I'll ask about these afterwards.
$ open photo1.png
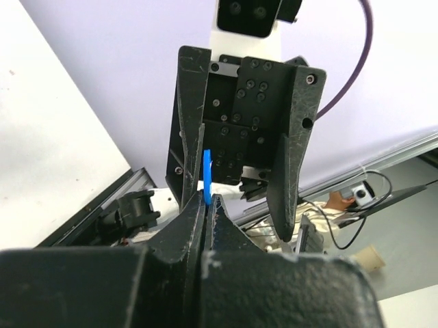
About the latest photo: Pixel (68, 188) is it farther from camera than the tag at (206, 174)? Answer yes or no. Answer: Yes
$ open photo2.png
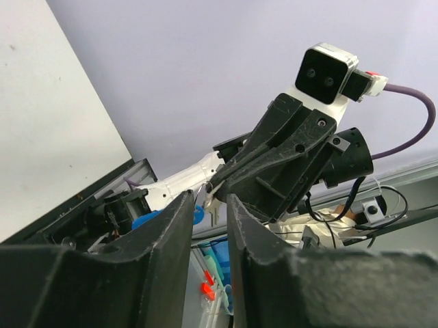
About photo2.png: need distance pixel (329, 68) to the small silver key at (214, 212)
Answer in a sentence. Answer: Between pixel (329, 68) and the small silver key at (214, 212), the distance is 0.156 m.
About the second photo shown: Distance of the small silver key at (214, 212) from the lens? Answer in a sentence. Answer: Seen from the camera, the small silver key at (214, 212) lies at a depth of 0.188 m.
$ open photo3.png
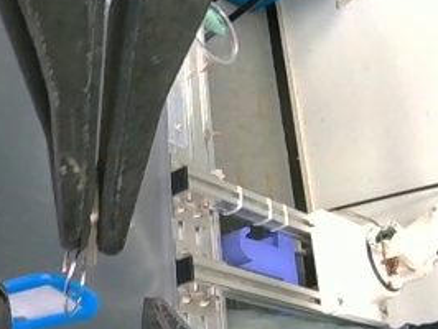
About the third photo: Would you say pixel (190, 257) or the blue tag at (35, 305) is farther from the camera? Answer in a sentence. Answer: Between pixel (190, 257) and the blue tag at (35, 305), the one lying at greater depth is pixel (190, 257).
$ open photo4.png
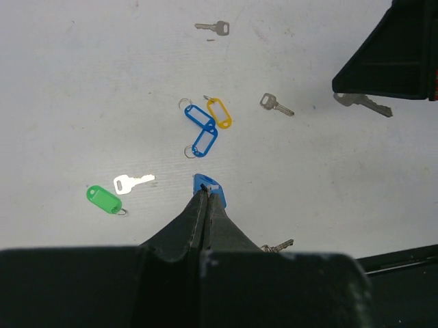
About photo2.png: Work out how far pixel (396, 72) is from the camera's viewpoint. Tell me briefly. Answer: The distance from the camera to pixel (396, 72) is 0.627 m.
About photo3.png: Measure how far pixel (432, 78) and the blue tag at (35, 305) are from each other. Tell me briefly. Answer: Straight-line distance, pixel (432, 78) to the blue tag at (35, 305): 2.380 m.
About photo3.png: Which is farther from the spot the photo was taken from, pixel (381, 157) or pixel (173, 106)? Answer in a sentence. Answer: Of pixel (381, 157) and pixel (173, 106), the more remote from the camera is pixel (381, 157).
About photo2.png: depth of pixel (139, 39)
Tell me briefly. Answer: Pixel (139, 39) lies at roughly 0.708 m from the camera.
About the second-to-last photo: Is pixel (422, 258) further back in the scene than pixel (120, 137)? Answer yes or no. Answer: Yes
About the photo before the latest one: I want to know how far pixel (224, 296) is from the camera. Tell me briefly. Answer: Along the camera's viewing axis, pixel (224, 296) is 0.808 m out.
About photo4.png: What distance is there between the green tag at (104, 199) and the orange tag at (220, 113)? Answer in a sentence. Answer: The orange tag at (220, 113) lies at a distance from the green tag at (104, 199) of about 0.194 m.
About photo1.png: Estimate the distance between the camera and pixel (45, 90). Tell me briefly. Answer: The range from the camera to pixel (45, 90) is 0.625 m.
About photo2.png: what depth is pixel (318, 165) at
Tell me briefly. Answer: The picture puts pixel (318, 165) at a depth of 0.236 m.
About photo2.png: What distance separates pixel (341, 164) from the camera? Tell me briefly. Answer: The depth of pixel (341, 164) is 0.288 m.
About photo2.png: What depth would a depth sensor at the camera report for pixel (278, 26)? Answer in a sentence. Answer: Judging by eye, pixel (278, 26) is 0.641 m from the camera.
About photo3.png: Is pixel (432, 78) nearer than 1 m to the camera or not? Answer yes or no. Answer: No
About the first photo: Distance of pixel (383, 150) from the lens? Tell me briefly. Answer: The depth of pixel (383, 150) is 0.763 m.
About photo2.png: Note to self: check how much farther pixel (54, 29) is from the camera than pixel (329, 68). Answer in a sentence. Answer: How much farther pixel (54, 29) is than pixel (329, 68) from the camera: 0.436 m.
